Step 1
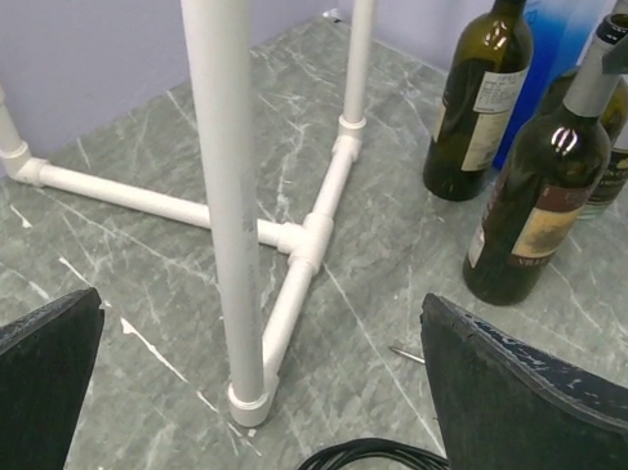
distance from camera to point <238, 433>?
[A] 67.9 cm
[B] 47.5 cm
[B] 47.5 cm
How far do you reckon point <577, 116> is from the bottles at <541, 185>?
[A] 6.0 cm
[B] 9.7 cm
[A] 6.0 cm
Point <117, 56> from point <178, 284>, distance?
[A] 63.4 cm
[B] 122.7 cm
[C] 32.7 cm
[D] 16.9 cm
[C] 32.7 cm
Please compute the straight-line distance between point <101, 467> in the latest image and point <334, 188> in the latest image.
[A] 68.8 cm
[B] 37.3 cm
[B] 37.3 cm
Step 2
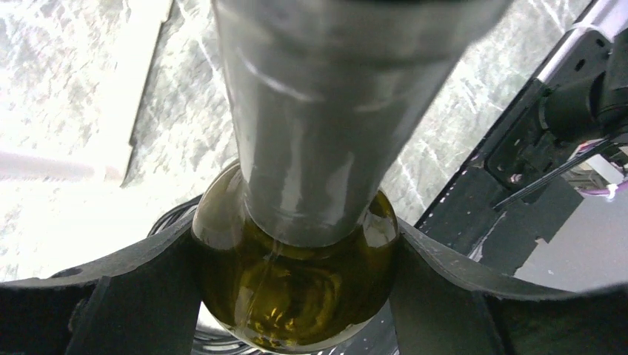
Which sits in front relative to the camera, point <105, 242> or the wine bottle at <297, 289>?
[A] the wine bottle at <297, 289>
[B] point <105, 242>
[A] the wine bottle at <297, 289>
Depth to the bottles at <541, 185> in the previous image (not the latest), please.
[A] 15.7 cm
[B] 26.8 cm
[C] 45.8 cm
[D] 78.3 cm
[C] 45.8 cm
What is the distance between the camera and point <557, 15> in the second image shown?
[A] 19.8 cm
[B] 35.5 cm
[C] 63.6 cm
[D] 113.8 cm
[B] 35.5 cm
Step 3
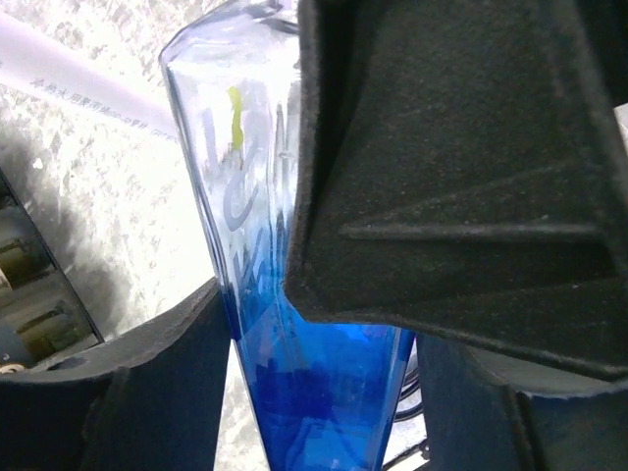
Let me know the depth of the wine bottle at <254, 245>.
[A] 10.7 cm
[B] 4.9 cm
[A] 10.7 cm
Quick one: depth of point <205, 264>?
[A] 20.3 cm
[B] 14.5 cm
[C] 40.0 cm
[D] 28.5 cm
[C] 40.0 cm
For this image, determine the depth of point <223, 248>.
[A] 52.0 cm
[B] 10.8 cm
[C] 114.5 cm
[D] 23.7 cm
[B] 10.8 cm
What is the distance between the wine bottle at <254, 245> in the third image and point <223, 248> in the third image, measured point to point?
0.8 cm
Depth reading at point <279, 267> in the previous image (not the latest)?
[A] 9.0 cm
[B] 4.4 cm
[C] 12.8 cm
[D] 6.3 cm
[A] 9.0 cm
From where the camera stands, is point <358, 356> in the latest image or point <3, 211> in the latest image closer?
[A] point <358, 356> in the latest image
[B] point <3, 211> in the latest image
[A] point <358, 356> in the latest image
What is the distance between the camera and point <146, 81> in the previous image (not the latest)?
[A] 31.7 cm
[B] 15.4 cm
[A] 31.7 cm
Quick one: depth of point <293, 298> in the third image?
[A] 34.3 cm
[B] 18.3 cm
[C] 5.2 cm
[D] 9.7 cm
[D] 9.7 cm
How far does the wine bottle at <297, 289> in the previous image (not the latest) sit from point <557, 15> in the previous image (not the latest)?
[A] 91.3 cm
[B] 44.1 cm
[B] 44.1 cm
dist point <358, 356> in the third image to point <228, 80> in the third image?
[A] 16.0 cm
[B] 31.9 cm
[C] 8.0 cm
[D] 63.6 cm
[C] 8.0 cm
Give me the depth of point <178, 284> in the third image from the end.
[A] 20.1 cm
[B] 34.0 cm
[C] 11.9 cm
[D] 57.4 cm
[D] 57.4 cm
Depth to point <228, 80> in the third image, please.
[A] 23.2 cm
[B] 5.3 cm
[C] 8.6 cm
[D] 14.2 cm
[C] 8.6 cm
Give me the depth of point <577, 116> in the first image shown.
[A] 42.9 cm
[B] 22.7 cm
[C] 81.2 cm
[A] 42.9 cm
